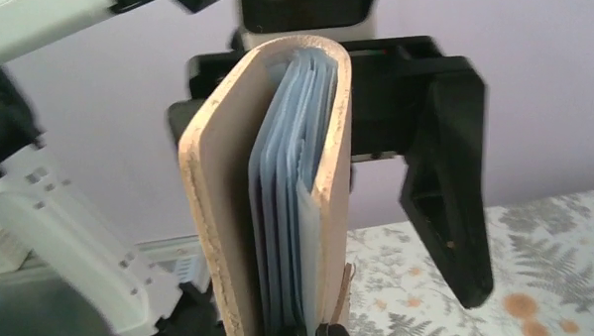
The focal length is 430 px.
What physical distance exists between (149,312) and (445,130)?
0.341 m

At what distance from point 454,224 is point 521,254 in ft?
1.753

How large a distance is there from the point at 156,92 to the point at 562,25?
58.5cm

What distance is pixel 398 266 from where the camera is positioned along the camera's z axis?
616mm

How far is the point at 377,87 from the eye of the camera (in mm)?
156

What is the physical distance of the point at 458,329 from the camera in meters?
0.504

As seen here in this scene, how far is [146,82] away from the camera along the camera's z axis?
63.1 centimetres

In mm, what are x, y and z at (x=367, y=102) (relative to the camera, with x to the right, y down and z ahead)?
(27, -24, 161)

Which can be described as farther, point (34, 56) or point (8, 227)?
point (34, 56)

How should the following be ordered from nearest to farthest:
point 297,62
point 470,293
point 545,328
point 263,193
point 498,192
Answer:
point 263,193 < point 297,62 < point 470,293 < point 545,328 < point 498,192

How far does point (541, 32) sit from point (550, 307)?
0.374 meters

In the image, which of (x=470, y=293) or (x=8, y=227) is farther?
(x=8, y=227)

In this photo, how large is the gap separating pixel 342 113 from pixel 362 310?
516mm

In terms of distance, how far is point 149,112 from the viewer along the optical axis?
654mm

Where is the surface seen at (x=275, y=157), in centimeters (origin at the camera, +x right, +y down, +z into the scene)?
(-0.4, -0.2, 8.2)

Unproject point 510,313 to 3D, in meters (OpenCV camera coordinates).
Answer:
(0.265, 0.181, 0.507)

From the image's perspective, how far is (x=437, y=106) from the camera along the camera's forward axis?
5.76 inches

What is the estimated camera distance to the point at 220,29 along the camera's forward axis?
1.949 feet

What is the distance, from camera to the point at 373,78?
15.3cm

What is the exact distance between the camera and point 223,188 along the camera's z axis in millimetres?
83

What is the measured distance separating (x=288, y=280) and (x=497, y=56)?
24.64 inches

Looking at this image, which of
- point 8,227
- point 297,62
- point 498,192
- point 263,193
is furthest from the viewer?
point 498,192

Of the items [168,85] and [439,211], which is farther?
[168,85]
